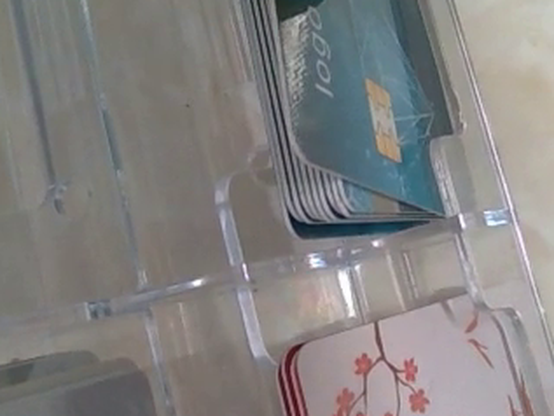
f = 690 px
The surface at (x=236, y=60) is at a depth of 15.0cm.
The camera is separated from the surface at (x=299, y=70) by 7.5cm.
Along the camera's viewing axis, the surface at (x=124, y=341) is 15.8cm out.
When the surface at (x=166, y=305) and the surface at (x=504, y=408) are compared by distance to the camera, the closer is the surface at (x=504, y=408).
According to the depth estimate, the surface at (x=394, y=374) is 9.7cm from the camera.
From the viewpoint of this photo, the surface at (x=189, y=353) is 15.2cm away.
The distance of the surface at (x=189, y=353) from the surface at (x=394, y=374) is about 6.6cm.
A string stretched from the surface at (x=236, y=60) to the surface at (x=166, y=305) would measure 5.6cm.
